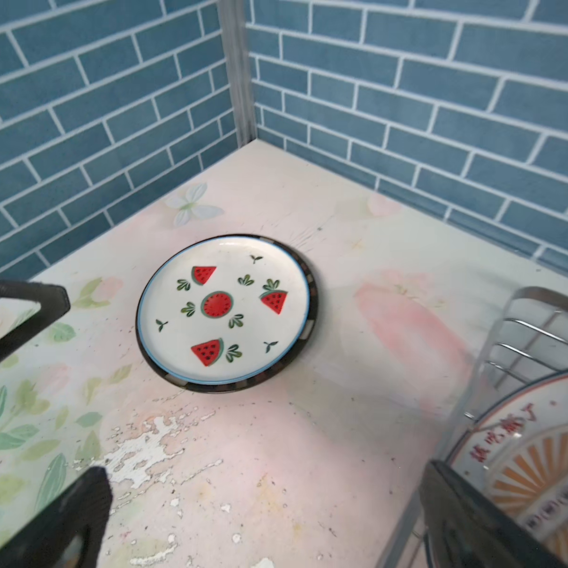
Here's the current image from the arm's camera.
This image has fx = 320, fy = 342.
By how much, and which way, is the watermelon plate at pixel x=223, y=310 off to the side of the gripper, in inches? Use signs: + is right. -1.6
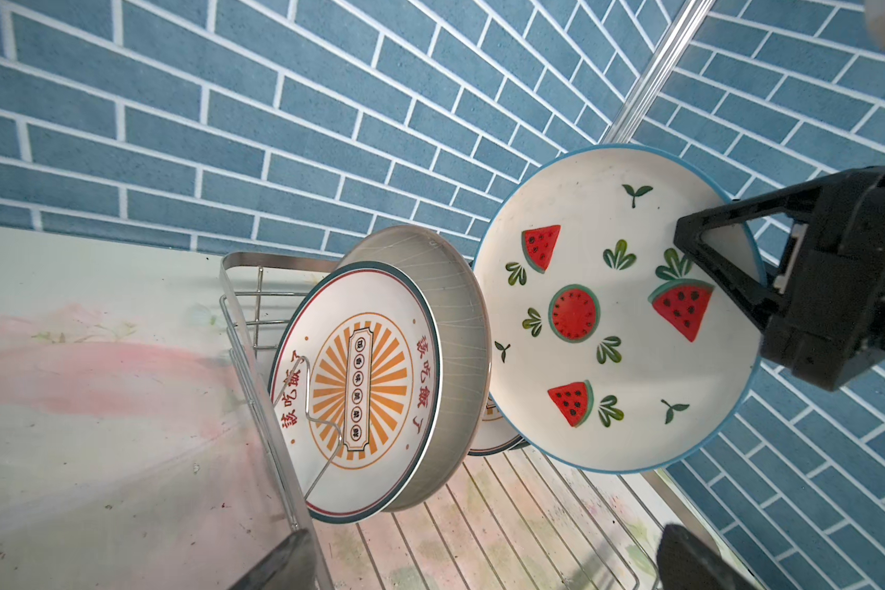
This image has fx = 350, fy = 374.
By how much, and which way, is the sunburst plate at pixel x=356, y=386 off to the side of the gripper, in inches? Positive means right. -3.9
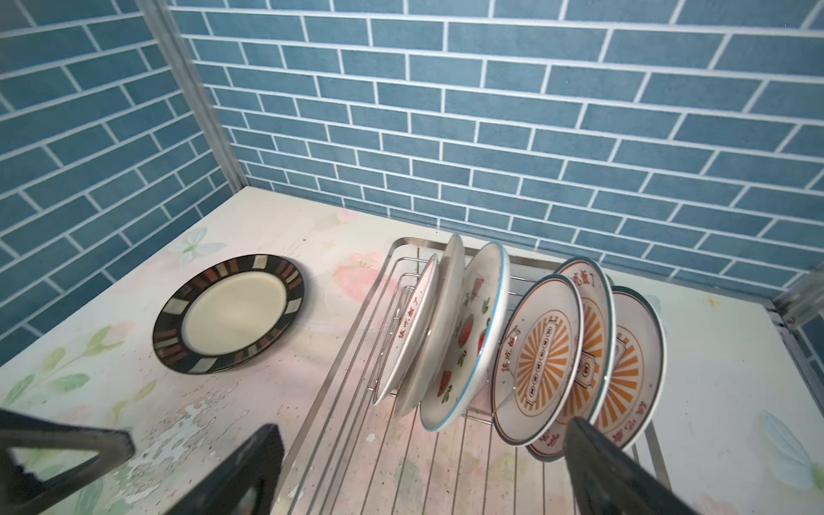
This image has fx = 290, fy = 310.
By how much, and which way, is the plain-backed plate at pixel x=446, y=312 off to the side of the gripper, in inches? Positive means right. +1.0
